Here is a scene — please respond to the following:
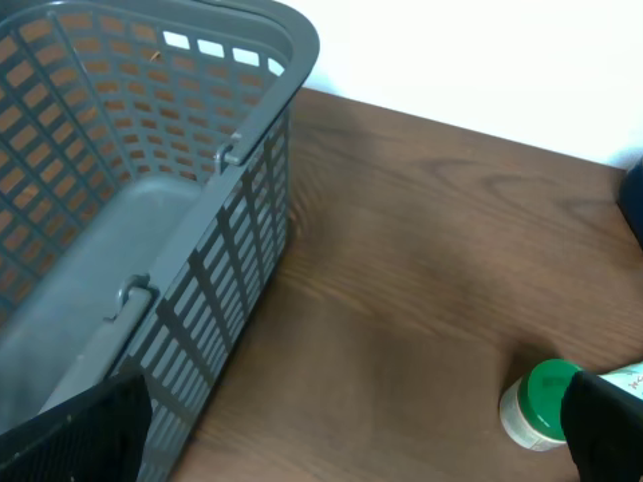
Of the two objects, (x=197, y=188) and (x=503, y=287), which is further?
(x=197, y=188)

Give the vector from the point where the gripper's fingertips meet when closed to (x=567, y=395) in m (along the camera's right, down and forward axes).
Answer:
(0.048, 0.000, -0.003)

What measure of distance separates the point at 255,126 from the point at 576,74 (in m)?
0.478

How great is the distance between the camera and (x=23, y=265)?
0.465 metres

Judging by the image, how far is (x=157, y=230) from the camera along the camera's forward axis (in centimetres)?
54.0

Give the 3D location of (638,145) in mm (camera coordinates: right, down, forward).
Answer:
(445, -135, 575)

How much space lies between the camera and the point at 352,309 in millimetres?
503

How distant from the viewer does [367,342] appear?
48.2 cm

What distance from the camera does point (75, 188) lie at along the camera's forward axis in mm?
496

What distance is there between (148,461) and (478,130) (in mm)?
601

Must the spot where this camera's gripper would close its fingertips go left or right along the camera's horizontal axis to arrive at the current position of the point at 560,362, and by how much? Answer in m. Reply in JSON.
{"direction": "right", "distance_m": 0.207}

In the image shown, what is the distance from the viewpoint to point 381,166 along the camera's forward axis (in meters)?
0.623

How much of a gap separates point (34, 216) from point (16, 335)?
12.6cm

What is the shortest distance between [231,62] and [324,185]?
24.8cm

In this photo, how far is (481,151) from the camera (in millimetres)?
634

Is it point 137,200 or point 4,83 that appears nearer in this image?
point 4,83

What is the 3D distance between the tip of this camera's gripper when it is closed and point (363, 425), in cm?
37.4

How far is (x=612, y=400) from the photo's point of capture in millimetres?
75

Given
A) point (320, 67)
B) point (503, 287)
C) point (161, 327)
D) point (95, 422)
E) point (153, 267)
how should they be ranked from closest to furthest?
1. point (95, 422)
2. point (153, 267)
3. point (161, 327)
4. point (503, 287)
5. point (320, 67)

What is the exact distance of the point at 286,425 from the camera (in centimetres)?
43.8

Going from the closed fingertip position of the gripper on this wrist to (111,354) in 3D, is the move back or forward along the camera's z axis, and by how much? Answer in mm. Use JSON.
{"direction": "forward", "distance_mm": 97}

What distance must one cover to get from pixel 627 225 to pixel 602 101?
17.0 cm

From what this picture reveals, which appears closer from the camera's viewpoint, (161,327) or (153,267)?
(153,267)

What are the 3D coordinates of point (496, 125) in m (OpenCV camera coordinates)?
(0.265, -0.175, 0.639)

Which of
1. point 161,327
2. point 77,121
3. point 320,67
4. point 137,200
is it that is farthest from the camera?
point 320,67

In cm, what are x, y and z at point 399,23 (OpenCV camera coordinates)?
(10.6, -29.3, 57.6)

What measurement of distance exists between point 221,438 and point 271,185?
25.6cm
